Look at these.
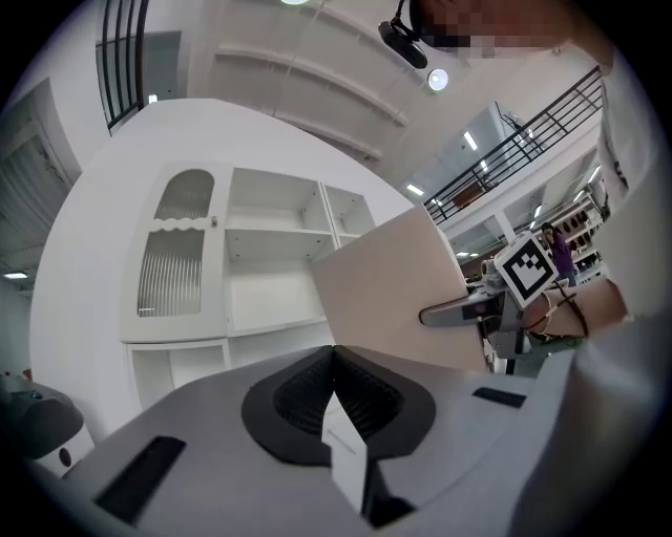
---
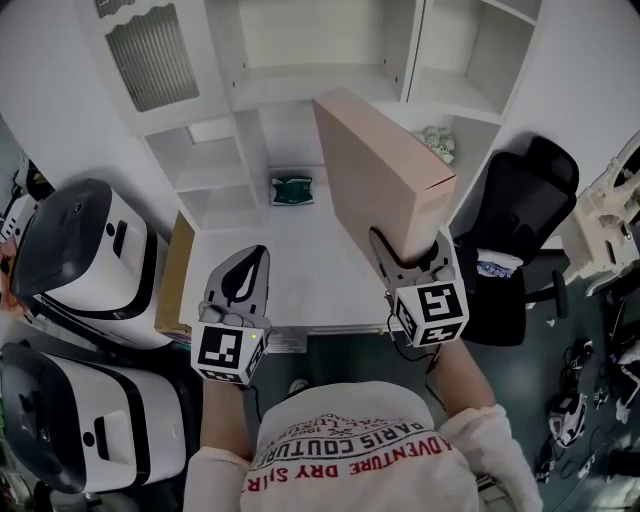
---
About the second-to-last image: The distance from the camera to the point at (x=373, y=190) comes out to 1.42 m.
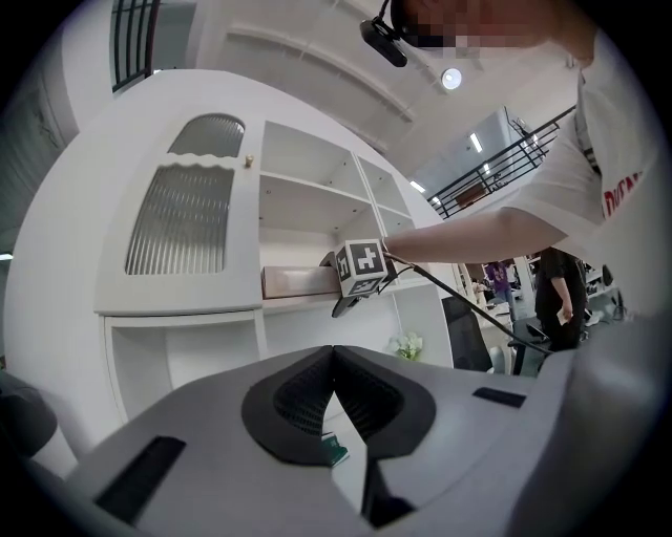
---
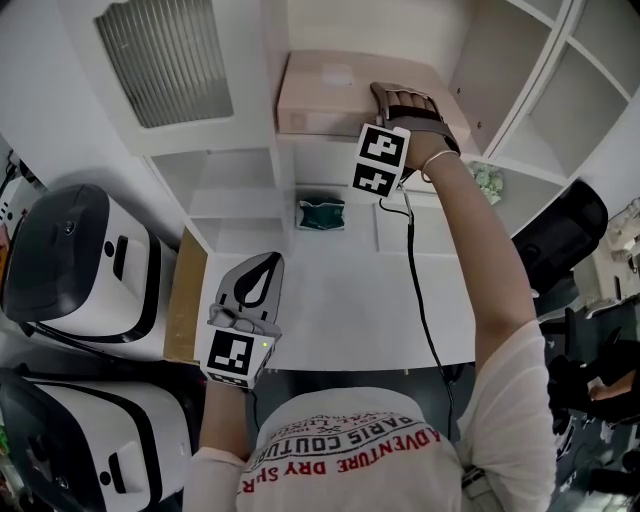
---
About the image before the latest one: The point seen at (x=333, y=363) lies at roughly 0.10 m from the camera.
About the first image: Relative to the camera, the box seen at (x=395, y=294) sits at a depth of 0.23 m.
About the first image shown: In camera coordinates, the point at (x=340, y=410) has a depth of 0.55 m.
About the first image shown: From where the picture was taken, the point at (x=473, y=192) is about 2.96 m away.
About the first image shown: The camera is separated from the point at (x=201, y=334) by 0.28 m.
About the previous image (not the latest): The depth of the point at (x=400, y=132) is 3.67 m.
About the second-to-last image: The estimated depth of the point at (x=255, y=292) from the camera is 0.24 m.
